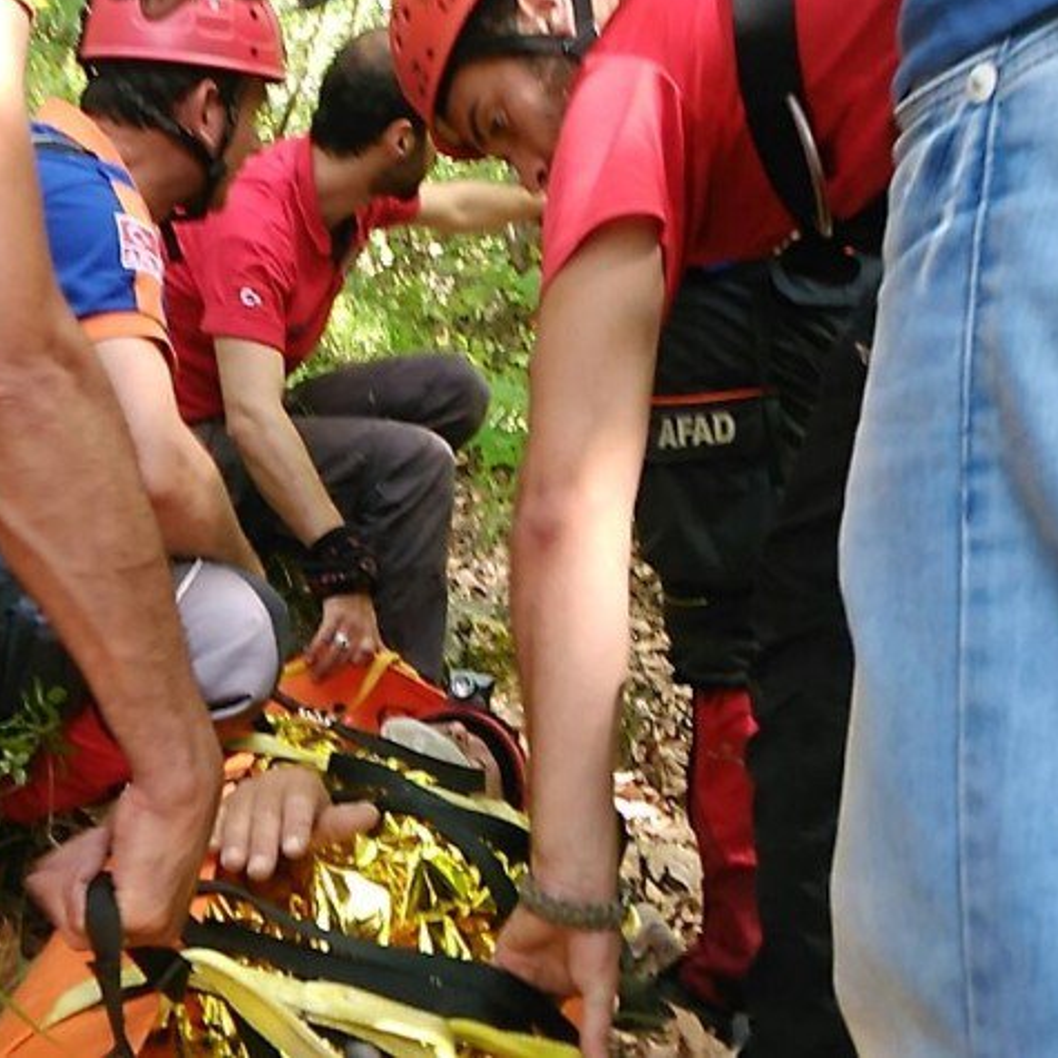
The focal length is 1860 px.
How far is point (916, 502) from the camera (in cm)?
87.2
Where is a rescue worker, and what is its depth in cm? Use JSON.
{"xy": [613, 261], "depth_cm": 132.6}
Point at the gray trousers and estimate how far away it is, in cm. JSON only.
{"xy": [379, 479], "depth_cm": 274.3}
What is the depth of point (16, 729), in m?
1.793
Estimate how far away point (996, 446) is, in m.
0.840
